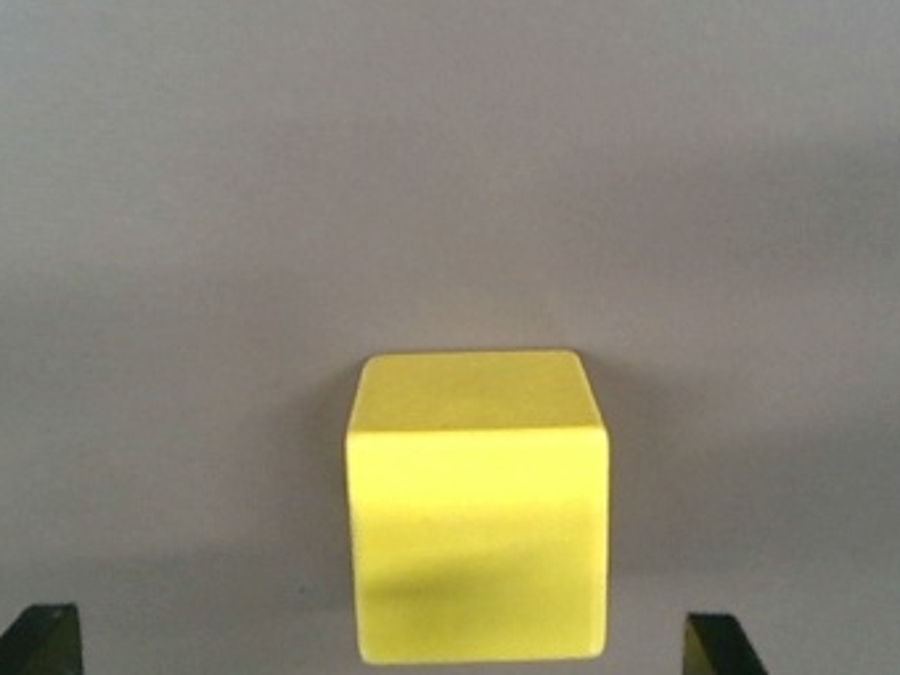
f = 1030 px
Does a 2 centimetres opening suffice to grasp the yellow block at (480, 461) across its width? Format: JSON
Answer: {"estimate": false}
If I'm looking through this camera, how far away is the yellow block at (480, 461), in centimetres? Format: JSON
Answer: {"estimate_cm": 19.2}
